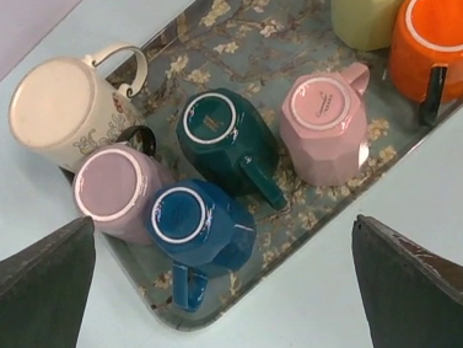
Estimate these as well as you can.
Input: Suppose someone pokes the cream printed ceramic mug at 68,111 so it slides left in the picture; does it go away from the centre or toward the centre of the frame?
A) away from the centre
B) toward the centre
Output: A
Input: Which appears later when sweeping across the photo from left to right, the pink mug at 324,113 or the cream printed ceramic mug at 68,111?
A) the pink mug
B) the cream printed ceramic mug
Output: A
Input: If the photo is revealed on screen with an upward wipe, which of the blue mug at 195,224 or the pink mug at 324,113 shows up first?
A) the pink mug
B) the blue mug
Output: B
Input: Which way should the camera pan to bring the pink mug at 324,113 to the centre of the view, right or left?
A) left
B) right
Output: B
